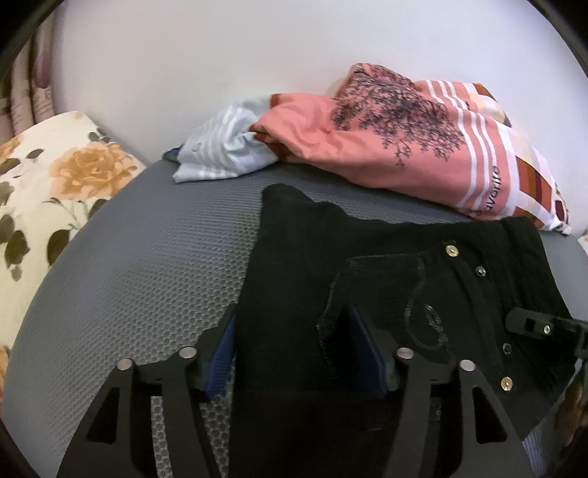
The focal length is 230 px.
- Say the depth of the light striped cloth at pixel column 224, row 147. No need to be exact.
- 28 centimeters
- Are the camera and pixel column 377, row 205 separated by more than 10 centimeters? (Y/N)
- Y
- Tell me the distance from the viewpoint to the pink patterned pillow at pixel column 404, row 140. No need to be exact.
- 23 centimeters
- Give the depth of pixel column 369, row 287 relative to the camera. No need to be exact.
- 14 centimeters
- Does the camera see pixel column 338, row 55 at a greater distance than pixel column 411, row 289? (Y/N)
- Y
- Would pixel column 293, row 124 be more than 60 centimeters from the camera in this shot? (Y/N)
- N
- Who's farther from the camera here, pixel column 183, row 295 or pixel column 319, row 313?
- Pixel column 183, row 295
